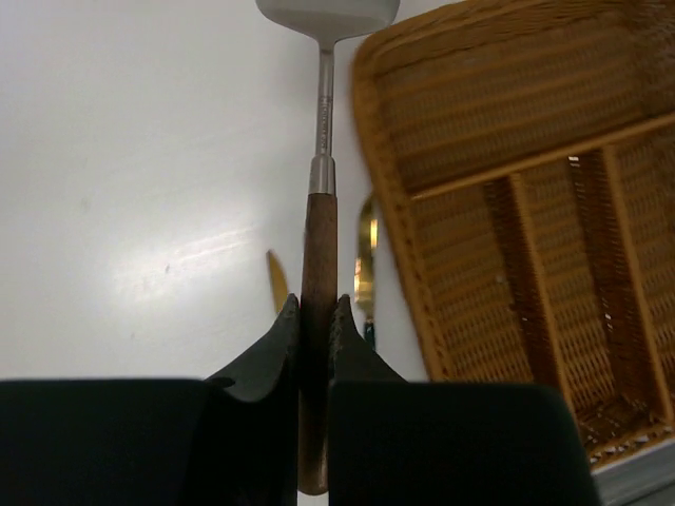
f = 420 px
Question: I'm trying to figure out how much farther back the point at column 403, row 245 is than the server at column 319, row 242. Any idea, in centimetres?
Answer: 17.6 centimeters

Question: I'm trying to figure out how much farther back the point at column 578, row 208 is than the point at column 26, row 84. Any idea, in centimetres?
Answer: 6.4 centimeters

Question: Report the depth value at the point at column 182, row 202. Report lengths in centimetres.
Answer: 34.4 centimeters

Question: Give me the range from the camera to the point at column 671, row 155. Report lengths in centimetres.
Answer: 37.7 centimeters

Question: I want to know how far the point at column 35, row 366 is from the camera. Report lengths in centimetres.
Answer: 34.1 centimeters

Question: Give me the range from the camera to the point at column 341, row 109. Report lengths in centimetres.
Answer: 35.3 centimeters

